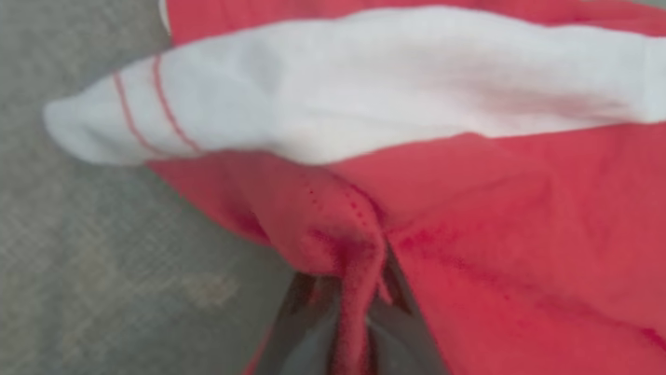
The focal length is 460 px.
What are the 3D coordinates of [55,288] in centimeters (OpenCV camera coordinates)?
(-6.1, 2.2, 10.3)

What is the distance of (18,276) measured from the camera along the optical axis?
101 millimetres

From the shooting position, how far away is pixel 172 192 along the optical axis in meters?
0.111

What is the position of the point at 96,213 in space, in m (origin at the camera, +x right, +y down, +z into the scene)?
(-0.053, 0.006, 0.106)

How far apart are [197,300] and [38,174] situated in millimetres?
45

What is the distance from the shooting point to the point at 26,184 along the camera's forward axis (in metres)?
0.102

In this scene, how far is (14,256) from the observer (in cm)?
10.1

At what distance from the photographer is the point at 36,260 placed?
0.102 metres

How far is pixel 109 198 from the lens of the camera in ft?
0.350

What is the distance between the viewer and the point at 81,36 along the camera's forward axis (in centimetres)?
10.7

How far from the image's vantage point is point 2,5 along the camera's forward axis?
0.103 metres

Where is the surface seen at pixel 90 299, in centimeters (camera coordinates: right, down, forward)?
(-5.5, 2.5, 10.4)

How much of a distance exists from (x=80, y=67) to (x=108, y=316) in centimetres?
5.7

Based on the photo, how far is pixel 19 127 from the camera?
0.102 metres

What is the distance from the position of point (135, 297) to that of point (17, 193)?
34 mm
